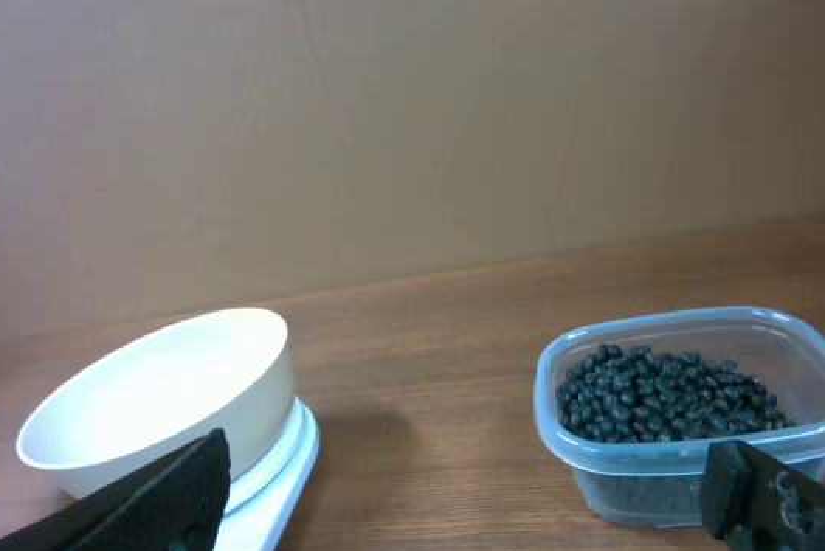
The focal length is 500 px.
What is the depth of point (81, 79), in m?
0.587
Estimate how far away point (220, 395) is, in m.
0.406
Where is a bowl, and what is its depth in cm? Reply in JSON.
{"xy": [197, 377], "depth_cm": 40.5}
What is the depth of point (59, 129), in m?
0.617
